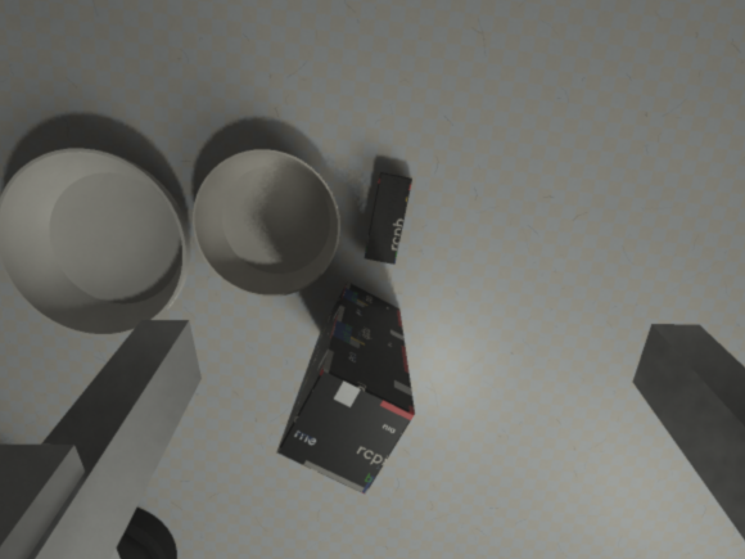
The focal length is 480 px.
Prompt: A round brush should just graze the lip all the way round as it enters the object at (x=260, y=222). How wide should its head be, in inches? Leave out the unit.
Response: 3.5

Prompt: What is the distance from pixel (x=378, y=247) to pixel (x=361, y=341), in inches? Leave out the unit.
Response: 3.6

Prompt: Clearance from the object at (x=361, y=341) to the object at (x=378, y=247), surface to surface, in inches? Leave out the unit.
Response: 0.9

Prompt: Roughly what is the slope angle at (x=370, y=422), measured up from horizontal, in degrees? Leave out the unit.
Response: 0

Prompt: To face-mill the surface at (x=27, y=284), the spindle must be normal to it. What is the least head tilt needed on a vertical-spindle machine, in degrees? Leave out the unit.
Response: 79

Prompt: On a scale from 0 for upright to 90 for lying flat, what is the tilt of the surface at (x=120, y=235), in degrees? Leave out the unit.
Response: 90

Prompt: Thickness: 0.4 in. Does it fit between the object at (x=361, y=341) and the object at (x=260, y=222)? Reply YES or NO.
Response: YES

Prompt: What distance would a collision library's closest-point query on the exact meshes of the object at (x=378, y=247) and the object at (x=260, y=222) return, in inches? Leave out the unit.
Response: 0.8

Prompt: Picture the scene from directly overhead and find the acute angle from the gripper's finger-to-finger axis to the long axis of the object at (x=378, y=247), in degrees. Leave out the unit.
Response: 80

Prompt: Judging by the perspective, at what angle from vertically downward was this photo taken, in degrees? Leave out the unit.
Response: 13

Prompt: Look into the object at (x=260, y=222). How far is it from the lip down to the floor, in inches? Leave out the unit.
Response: 1.1

